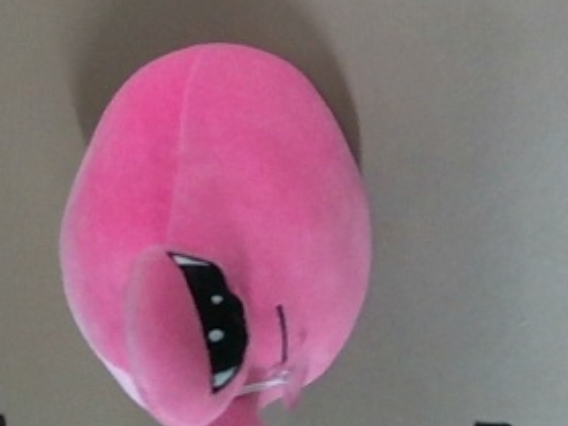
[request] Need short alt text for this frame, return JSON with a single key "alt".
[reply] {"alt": "A pink plush toy with a black eye patch lying on a plain grey-beige surface"}
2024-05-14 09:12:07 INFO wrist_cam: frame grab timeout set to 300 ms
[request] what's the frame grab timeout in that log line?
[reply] The frame grab timeout is 300 ms.
[request] What's the camera depth reading for the pink toy located at (x=226, y=205)? Tell me briefly.
[reply] Roughly 30.2 cm.
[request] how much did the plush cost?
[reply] Can't tell the price of the plush from a photo.
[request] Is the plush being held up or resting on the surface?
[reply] It looks to be resting on the surface.
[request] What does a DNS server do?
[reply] It translates domain names into IP addresses.
[request] Depth of the spot at (x=94, y=240) from the viewer? Tell me briefly.
[reply] Looks like 32.1 cm.
